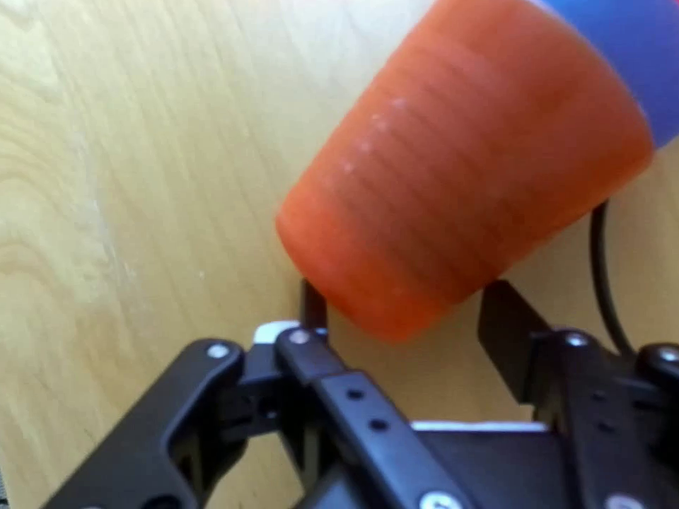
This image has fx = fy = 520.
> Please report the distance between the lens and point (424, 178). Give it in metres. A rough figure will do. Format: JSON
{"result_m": 0.13}
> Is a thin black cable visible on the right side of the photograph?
Yes, a thin black cable is visible on the right side.
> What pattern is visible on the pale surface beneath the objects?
Wood grain
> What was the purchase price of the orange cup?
Cannot be determined from the photograph
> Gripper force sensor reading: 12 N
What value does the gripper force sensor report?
The gripper force sensor reports 12 N.
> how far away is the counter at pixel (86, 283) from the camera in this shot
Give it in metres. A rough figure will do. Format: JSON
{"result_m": 0.20}
